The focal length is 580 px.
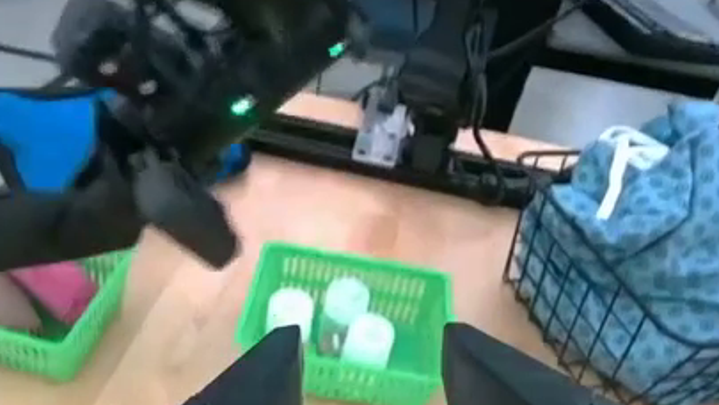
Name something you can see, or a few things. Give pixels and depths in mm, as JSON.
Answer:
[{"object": "white round-topped vials", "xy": [345, 317], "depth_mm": 417}]

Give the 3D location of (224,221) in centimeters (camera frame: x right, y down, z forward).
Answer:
(-6.9, 1.0, 28.9)

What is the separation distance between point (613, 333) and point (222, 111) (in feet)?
1.119

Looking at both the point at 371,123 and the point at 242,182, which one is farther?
the point at 371,123

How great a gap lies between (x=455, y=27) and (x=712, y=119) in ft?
0.765

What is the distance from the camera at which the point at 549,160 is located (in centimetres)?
75.6

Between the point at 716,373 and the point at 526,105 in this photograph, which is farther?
the point at 526,105

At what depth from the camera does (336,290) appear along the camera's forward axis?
16.81 inches

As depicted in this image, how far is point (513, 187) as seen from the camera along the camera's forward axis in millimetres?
672

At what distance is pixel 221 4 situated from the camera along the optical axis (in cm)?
25.0

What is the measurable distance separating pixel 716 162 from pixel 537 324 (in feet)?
0.628

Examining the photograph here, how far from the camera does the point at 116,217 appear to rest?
0.939 feet

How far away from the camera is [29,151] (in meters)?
0.504

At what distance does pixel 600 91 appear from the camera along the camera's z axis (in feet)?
3.453

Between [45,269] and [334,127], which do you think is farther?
[334,127]

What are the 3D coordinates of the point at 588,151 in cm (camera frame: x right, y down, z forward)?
(19.2, -4.2, 50.3)

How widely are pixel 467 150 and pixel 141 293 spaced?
0.454 m

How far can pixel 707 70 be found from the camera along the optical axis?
100.0cm
